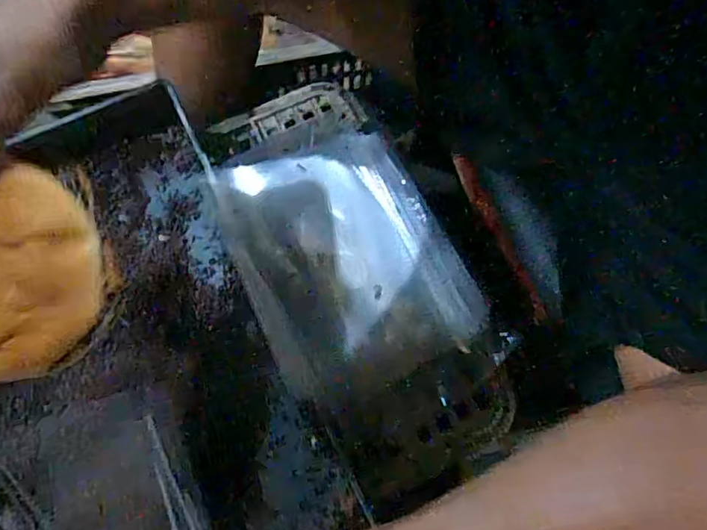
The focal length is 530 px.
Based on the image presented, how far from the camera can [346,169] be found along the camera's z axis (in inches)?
19.39

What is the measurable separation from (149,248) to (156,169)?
0.080 m

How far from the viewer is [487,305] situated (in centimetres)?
46.5

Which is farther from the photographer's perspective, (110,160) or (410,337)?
(110,160)

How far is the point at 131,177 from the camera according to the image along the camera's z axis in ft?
1.712

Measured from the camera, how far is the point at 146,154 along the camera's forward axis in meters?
0.527

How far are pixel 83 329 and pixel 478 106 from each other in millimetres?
364

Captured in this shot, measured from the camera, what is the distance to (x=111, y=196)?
0.515 meters

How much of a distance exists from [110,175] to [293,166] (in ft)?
0.605

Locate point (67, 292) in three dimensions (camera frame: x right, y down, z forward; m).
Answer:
(-0.162, 0.015, 0.300)

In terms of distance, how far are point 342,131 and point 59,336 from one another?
1.026 feet

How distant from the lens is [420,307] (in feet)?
1.539

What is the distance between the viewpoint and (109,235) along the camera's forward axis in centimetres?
50.6

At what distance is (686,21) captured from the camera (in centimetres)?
39.6

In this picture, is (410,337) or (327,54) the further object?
(327,54)

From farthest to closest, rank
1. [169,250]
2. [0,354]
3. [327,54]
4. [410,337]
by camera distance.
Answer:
1. [327,54]
2. [169,250]
3. [410,337]
4. [0,354]

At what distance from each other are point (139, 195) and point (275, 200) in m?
0.144

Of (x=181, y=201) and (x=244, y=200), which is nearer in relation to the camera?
(x=244, y=200)

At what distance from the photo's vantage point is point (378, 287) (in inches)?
18.50

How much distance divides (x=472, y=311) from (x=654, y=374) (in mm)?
143

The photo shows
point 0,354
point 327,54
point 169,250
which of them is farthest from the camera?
point 327,54

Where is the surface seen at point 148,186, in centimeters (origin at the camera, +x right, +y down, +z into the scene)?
(-20.2, -7.7, 52.3)

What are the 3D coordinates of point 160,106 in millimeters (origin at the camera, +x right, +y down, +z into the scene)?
(-226, -187, 624)
